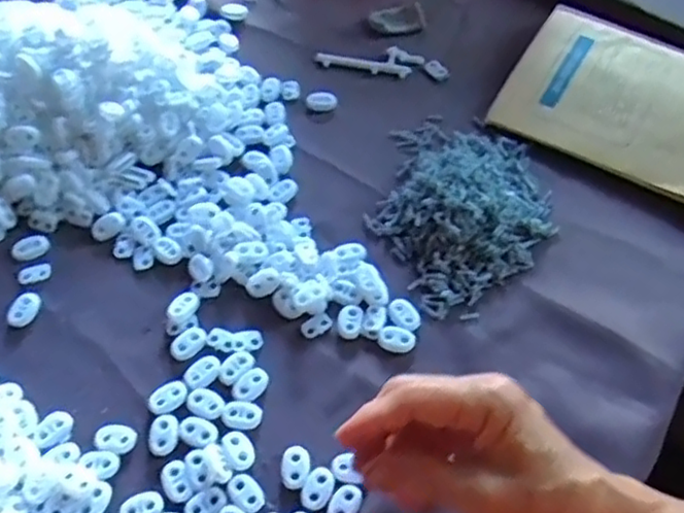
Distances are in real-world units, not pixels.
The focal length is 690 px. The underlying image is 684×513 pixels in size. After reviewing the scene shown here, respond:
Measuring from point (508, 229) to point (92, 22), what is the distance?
350 millimetres

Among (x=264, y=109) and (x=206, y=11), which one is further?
(x=206, y=11)

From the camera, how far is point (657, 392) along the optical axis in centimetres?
40.7

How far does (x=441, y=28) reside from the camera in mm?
593

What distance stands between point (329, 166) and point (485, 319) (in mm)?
167

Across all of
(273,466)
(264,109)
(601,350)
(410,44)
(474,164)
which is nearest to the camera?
(273,466)

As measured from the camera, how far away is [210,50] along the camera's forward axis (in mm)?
564

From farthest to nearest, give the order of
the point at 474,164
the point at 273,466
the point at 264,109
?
the point at 264,109 > the point at 474,164 > the point at 273,466

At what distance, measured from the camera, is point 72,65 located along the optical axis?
19.81 inches

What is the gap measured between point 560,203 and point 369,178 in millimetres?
136

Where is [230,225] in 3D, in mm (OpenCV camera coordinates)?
(-74, -21, 455)

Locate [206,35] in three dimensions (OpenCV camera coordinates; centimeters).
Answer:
(-11.4, -18.5, 57.6)

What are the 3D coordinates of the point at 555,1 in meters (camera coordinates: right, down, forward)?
(0.183, -0.219, 0.589)

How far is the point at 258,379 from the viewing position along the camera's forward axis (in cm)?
40.8

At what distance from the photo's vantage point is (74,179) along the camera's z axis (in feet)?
1.575

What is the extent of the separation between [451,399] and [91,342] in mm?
240

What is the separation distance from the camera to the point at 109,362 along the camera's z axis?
1.377 ft

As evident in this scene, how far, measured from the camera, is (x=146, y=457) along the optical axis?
386mm

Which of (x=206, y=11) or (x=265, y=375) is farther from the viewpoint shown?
(x=206, y=11)

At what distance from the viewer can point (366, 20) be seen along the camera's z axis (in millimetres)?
585

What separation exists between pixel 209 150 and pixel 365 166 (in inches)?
4.51

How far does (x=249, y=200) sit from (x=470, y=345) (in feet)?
0.587

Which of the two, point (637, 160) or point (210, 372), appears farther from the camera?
point (637, 160)
